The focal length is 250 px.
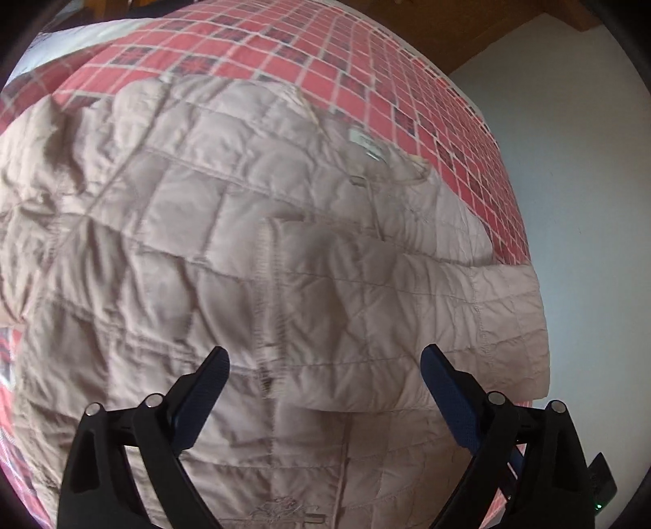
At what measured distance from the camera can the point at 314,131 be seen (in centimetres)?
20.5

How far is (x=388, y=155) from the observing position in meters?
0.263

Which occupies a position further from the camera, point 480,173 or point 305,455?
point 480,173

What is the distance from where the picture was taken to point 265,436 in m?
0.131

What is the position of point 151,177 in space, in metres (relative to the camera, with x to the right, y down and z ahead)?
(-0.119, -0.067, 0.130)

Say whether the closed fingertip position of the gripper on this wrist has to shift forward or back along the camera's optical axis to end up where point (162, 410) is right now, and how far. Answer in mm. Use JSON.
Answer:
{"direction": "back", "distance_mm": 72}

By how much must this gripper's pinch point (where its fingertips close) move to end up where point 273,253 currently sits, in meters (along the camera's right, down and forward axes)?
(-0.033, -0.050, 0.028)

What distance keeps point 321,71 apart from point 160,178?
27.1 cm

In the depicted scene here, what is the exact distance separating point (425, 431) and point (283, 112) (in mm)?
329

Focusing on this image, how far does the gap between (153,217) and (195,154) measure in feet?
0.191

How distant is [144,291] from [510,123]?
1896 millimetres

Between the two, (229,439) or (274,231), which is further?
(274,231)

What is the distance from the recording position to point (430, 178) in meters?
0.279

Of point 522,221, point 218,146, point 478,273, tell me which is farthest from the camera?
point 522,221

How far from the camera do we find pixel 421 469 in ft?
0.598

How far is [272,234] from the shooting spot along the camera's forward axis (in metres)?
0.161

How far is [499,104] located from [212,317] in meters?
2.069

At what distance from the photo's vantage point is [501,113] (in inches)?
44.47

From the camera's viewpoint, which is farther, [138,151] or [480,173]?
[480,173]

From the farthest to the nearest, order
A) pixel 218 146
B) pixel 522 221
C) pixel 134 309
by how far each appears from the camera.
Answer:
pixel 522 221
pixel 218 146
pixel 134 309

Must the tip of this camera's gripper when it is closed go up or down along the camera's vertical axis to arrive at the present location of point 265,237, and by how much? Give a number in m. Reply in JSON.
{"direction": "up", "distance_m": 0.061}

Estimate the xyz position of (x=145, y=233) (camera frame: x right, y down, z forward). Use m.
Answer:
(-0.111, -0.027, 0.123)

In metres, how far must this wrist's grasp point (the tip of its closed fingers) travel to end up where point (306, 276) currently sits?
0.050

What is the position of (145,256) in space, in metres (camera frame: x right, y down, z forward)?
(-0.108, -0.012, 0.121)

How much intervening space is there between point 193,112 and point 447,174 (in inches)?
14.58

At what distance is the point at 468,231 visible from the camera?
0.309 metres

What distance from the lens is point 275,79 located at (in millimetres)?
216
